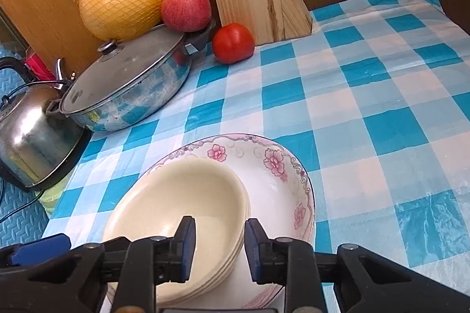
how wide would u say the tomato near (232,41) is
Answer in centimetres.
7.0 cm

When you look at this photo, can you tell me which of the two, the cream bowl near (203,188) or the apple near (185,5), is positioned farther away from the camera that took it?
the apple

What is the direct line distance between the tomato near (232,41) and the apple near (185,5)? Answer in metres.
0.097 m

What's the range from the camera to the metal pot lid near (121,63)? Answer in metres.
0.451 m

